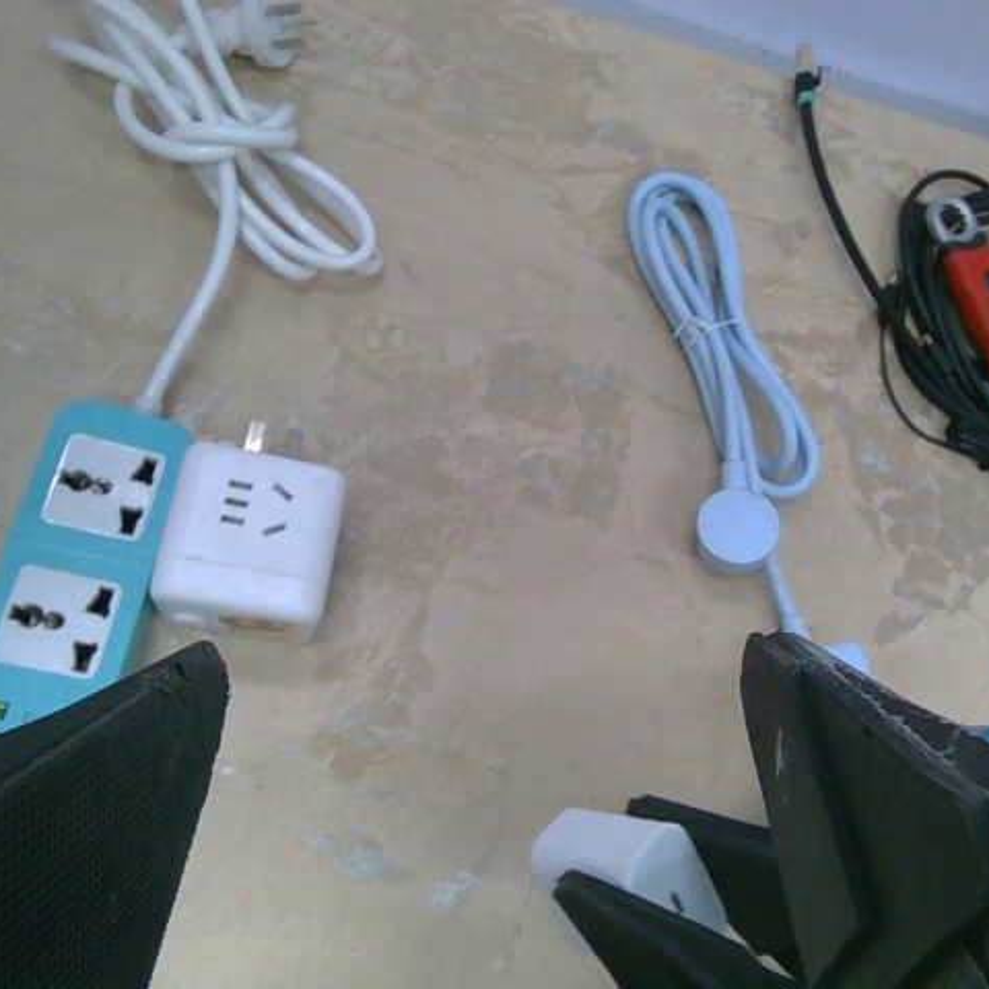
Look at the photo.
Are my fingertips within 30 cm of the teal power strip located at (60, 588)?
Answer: yes
